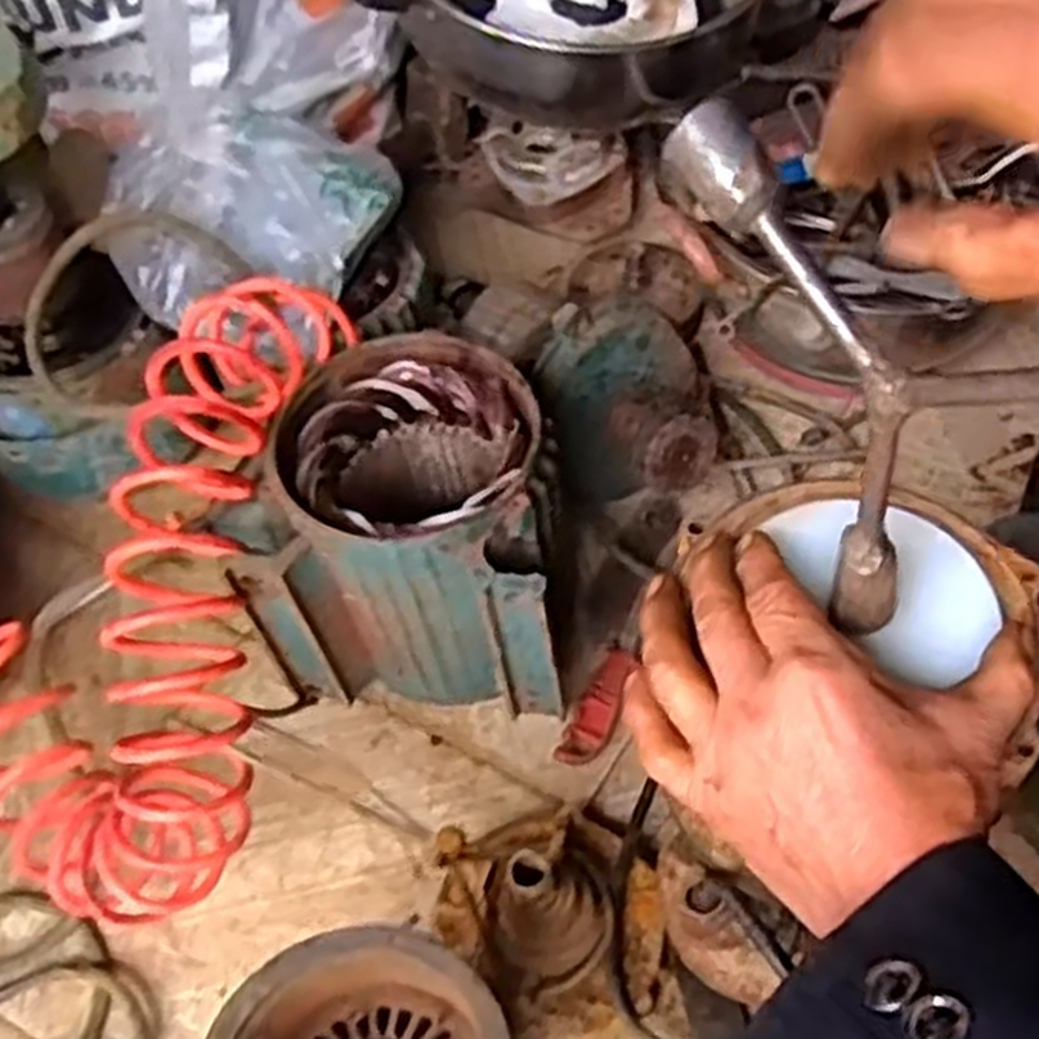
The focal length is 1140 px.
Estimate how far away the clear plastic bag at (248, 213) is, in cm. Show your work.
Endpoints: (109, 201), (401, 201)
Physical size ~ 20.9 cm
Size in pixels = 401 - 109 = 292 px
Depth = focal length * physical size / size in pixels = 1140 * 20.9 / 292 = 81.6 cm
